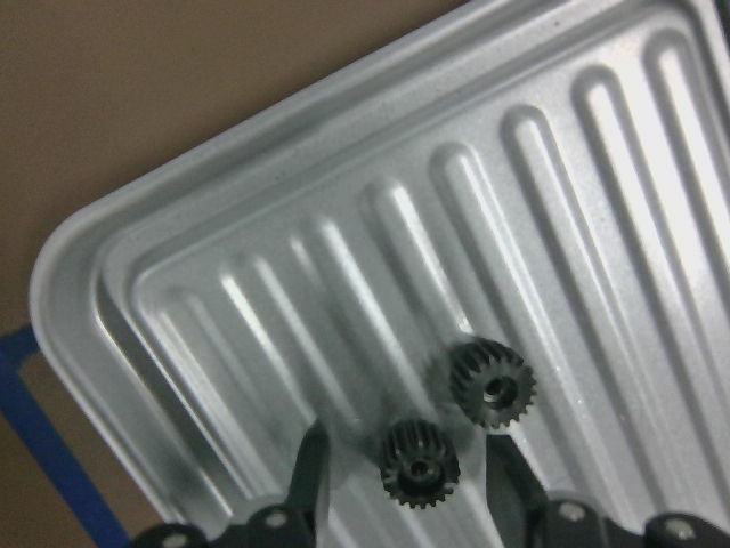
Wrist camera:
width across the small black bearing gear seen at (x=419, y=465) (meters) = 0.02
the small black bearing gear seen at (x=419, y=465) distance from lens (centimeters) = 15
